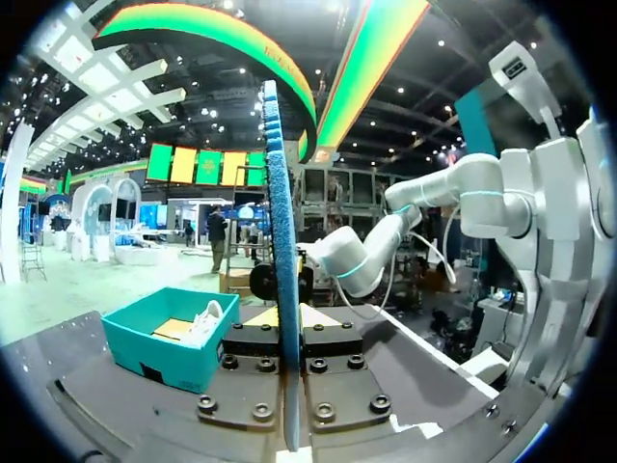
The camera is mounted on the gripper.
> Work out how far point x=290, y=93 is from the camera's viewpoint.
13.1 ft
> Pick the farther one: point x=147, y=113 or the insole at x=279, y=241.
point x=147, y=113
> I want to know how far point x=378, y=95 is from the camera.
14.0 ft
